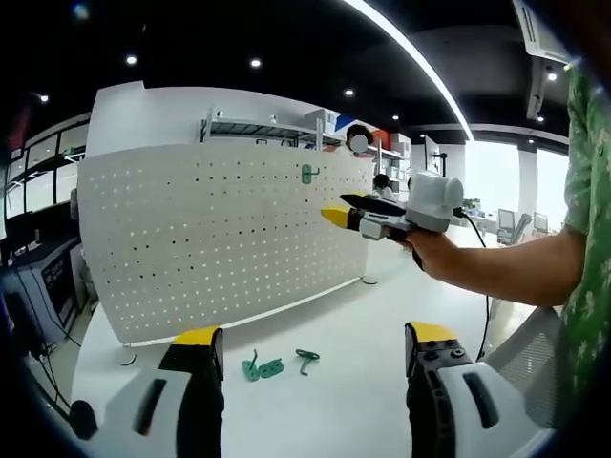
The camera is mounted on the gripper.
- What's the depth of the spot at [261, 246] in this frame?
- 0.399 meters
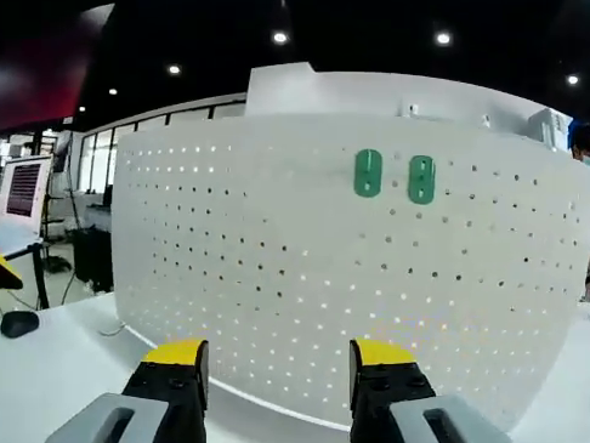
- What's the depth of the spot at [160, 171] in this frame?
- 0.326 meters
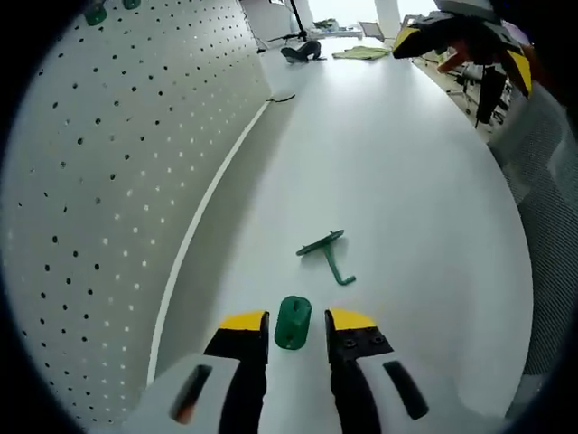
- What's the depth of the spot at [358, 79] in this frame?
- 0.354 meters
